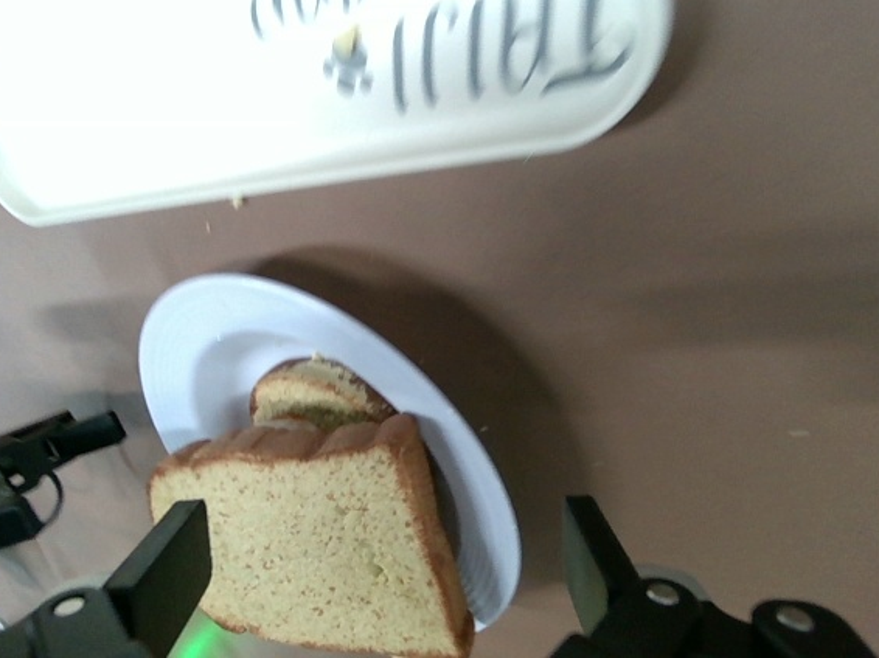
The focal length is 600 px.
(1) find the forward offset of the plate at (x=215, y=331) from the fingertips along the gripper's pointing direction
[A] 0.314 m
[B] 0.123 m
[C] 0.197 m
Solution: B
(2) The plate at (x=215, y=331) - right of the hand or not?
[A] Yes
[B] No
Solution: B
